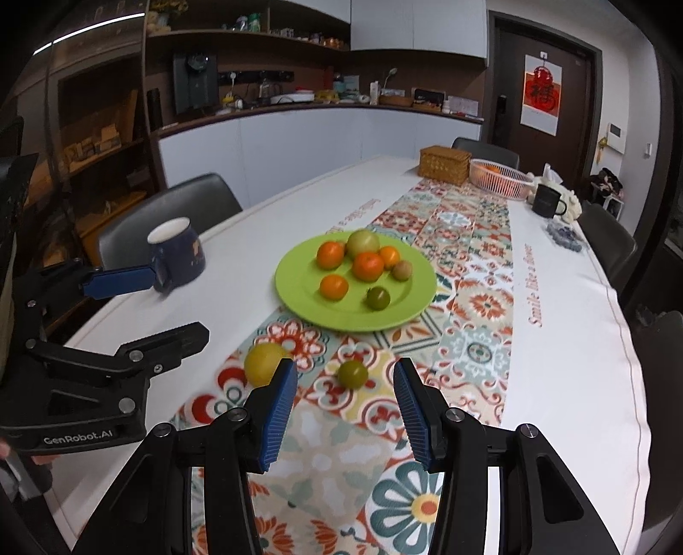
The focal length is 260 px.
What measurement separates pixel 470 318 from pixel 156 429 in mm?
344

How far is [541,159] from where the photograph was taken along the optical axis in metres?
1.54

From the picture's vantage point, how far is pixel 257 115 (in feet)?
3.20

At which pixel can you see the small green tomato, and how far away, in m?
[352, 374], 0.237 m

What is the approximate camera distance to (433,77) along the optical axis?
1466 millimetres

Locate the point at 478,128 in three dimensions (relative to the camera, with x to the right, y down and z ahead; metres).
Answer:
(0.915, -1.138, 1.376)

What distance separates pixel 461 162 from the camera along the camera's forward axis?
723mm

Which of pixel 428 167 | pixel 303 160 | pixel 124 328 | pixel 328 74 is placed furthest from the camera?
pixel 328 74

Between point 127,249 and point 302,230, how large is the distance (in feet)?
1.22

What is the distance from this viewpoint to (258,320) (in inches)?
12.47

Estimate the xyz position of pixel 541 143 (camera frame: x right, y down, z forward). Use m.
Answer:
(1.624, -1.249, 1.455)

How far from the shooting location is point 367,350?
28.3cm

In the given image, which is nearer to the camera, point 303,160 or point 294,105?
point 294,105

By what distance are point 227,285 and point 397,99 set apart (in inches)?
78.33

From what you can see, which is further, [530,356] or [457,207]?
[457,207]

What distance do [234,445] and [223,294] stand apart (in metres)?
0.33

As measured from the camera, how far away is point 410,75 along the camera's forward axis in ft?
5.04

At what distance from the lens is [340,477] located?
18.0 cm
